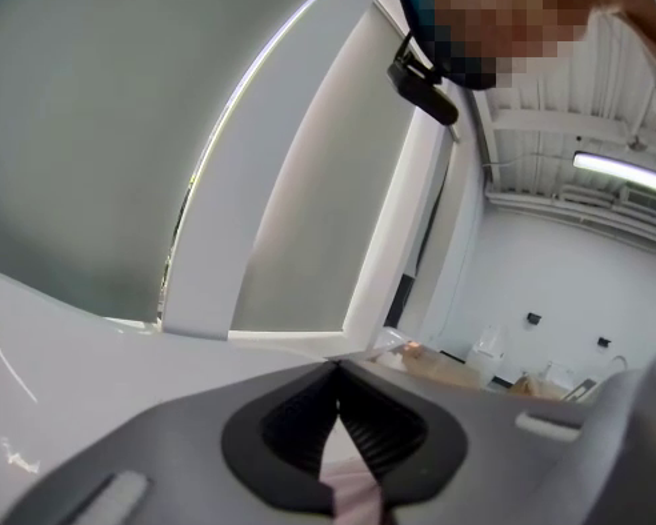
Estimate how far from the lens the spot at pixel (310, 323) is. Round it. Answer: about 106 centimeters
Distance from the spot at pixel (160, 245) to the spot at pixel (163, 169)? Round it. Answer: about 23 centimeters
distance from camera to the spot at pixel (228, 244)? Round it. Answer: about 54 centimeters
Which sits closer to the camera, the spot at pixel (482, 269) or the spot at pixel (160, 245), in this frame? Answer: the spot at pixel (160, 245)
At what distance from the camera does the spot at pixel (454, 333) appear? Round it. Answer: about 257 centimeters
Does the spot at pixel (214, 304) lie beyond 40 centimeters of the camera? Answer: yes
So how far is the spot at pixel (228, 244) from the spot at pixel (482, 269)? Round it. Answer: about 318 centimeters
